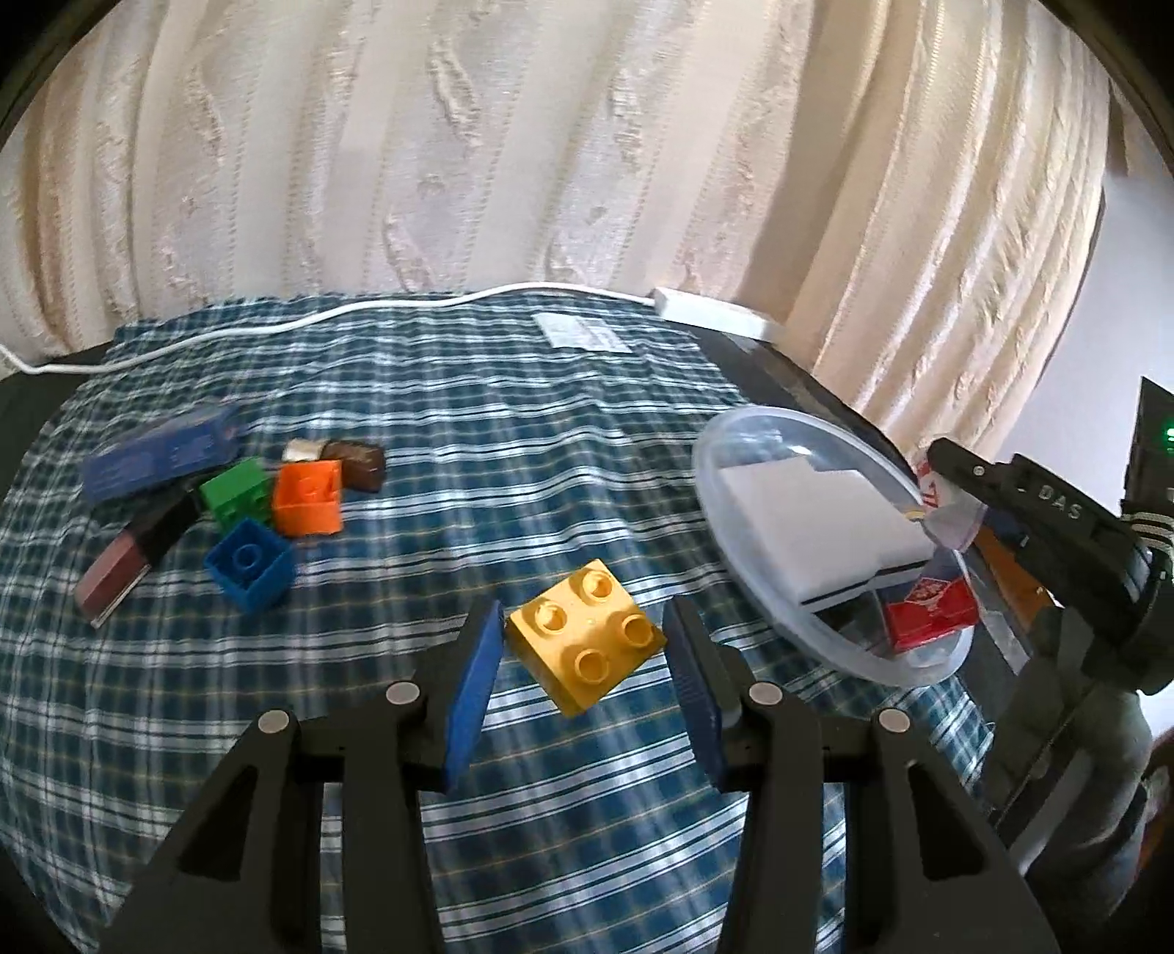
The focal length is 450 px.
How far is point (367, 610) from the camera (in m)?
0.173
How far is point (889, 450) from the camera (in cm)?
39.9
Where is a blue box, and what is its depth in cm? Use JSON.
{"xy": [250, 564], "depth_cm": 15.5}
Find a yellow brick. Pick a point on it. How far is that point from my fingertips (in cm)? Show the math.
Where the fingertips would meet: pixel (578, 608), depth ≈ 13.1 cm
Yellow brick: pixel (580, 637), depth ≈ 10.9 cm
Ahead = object depth − fingertip depth = 10.9 − 13.1 = -2.2 cm
Right of the fingertips ≈ 0.1 cm
Down from the fingertips ≈ 0.2 cm
Distance = √(ahead² + right² + down²) = √((-2.2)² + 0.1² + 0.2²) = 2.2 cm
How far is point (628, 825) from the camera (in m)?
0.130
